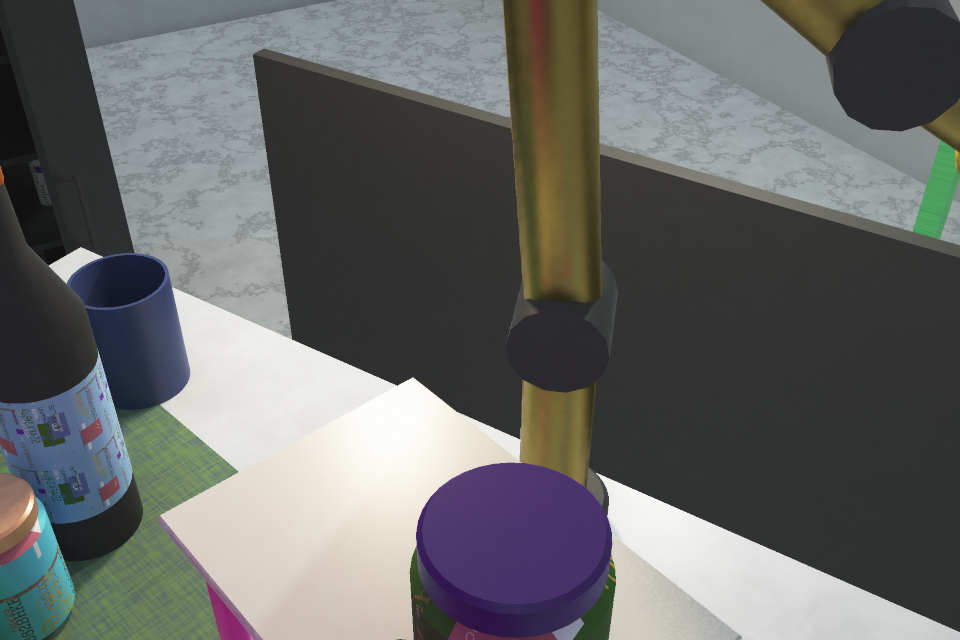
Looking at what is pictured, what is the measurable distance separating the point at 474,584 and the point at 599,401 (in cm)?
88.2

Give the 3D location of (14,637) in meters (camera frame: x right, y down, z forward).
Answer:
(-0.298, 0.203, 0.651)

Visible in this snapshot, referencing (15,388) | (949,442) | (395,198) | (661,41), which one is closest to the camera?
(15,388)

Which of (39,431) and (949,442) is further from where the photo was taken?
(949,442)

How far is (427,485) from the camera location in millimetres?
515

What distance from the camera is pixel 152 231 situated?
2.54m

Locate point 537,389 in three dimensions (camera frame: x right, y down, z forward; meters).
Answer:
(0.037, 0.044, 0.647)

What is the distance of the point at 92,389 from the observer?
0.66 m

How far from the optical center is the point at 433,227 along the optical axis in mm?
1169

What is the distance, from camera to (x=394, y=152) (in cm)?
114.1

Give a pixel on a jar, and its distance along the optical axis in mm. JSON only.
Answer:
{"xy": [512, 558], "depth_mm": 305}

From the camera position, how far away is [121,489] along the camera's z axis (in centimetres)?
71.6

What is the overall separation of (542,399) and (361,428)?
0.474 ft

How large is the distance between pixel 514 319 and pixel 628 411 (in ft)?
1.87

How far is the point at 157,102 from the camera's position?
313.5 centimetres

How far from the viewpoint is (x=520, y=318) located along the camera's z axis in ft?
1.98

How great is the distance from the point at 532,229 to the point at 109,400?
1.047 ft

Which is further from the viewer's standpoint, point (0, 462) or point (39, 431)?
point (0, 462)
